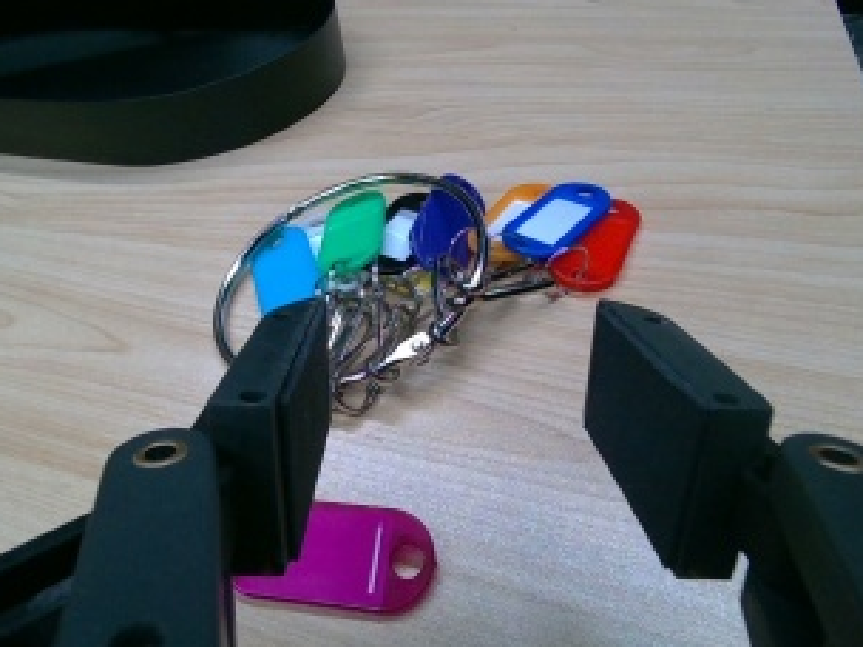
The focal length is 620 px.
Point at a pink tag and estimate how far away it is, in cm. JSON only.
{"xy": [364, 568], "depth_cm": 12.9}
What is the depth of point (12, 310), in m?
0.211
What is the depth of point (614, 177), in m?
0.225
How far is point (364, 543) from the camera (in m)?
0.132
